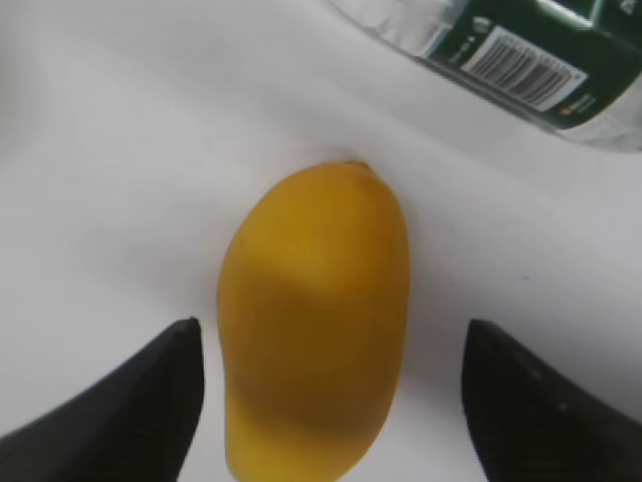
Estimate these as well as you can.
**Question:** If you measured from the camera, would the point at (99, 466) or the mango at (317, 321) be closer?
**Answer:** point at (99, 466)

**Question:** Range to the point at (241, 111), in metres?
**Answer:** 0.189

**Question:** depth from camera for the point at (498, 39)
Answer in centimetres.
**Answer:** 14.4

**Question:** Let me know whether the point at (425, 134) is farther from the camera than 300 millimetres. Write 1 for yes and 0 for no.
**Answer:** 0

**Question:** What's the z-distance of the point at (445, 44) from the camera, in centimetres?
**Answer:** 15.2

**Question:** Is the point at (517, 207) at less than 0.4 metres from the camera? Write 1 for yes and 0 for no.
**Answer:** 1

